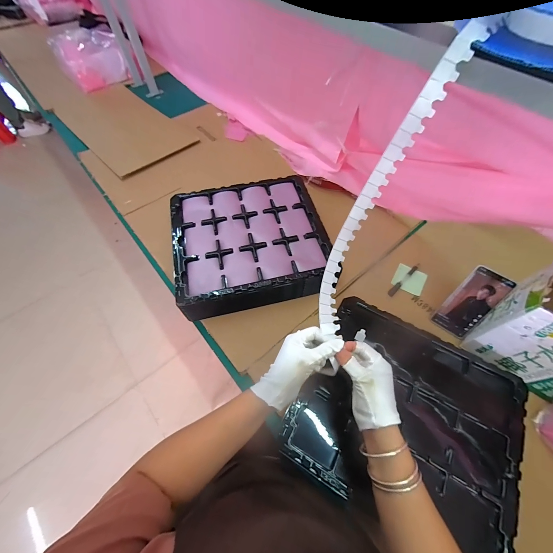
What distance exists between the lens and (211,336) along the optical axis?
60.3cm

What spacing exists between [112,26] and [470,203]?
146.8 centimetres

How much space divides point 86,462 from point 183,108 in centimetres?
170.1

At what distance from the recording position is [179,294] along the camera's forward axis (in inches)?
21.80

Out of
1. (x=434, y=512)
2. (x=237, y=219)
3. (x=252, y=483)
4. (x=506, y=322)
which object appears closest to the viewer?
(x=434, y=512)

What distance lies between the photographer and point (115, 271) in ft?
5.293

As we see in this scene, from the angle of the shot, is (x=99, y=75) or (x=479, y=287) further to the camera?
(x=99, y=75)

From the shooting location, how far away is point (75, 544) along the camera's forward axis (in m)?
0.235

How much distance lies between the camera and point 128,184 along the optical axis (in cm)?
85.4

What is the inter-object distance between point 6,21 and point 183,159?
1.829 meters

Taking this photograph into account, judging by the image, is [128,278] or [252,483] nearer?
[252,483]

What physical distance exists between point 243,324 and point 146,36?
149.8 centimetres

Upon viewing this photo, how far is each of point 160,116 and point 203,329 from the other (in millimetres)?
954

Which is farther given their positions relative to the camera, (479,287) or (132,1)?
(132,1)

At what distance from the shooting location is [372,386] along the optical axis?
0.358m

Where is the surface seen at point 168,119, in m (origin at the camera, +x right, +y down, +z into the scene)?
(-0.444, -0.644, 1.050)

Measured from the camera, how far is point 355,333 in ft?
1.822

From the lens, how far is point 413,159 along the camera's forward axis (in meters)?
0.675

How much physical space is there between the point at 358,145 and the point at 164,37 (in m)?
1.141

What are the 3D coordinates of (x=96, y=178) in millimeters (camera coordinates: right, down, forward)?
(-587, -320, 836)

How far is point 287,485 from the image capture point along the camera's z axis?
414 millimetres

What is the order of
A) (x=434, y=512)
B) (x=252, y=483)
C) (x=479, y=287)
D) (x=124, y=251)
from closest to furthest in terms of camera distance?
(x=434, y=512) < (x=252, y=483) < (x=479, y=287) < (x=124, y=251)

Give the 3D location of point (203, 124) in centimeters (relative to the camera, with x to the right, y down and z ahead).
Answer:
(-28.9, -59.6, 100.8)
